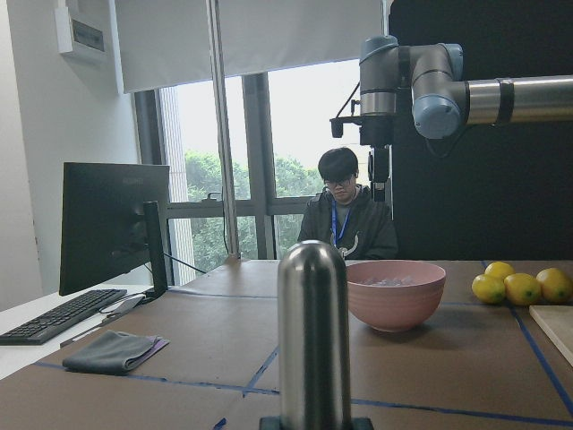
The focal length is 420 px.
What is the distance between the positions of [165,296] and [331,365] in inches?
39.46

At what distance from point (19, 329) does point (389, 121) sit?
1.09 meters

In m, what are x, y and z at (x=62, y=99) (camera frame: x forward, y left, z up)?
(2.307, 1.247, 0.653)

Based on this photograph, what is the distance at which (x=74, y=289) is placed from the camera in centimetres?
100.7

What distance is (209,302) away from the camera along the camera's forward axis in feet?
3.23

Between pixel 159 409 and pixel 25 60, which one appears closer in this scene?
pixel 159 409

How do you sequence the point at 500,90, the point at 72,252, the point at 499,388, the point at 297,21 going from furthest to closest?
the point at 297,21 → the point at 72,252 → the point at 500,90 → the point at 499,388

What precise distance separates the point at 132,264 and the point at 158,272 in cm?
9.0

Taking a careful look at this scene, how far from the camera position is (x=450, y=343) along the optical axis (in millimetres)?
668

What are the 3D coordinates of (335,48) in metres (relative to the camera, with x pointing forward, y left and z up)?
(2.367, -0.275, 0.958)

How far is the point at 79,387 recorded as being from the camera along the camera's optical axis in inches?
23.96

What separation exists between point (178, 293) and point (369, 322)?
559 mm

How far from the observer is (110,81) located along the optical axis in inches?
105.82

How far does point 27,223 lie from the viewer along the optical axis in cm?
211.2

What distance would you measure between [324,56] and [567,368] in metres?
2.15

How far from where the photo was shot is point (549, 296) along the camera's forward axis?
787 mm

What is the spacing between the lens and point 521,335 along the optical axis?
0.68 m

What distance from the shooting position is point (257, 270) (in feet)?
4.14

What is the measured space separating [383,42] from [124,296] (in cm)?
113.8

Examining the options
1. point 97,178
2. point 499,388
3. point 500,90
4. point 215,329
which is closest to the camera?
point 499,388

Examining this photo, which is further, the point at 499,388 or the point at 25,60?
the point at 25,60

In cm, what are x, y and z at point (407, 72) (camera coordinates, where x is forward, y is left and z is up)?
(80.3, -23.3, 28.0)

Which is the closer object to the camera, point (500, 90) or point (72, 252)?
point (500, 90)
